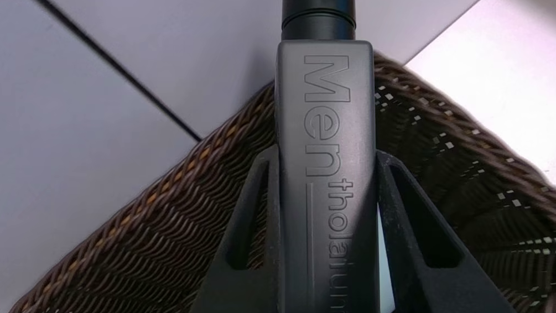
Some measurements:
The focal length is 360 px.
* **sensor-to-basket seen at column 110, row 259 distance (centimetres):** 22.7
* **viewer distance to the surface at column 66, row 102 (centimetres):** 15.7
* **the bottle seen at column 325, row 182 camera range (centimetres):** 12.4
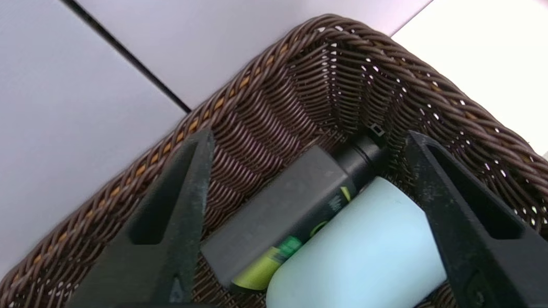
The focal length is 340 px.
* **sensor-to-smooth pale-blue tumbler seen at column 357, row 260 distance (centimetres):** 19.0
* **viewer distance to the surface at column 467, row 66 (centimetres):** 29.6
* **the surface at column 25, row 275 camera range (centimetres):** 20.9
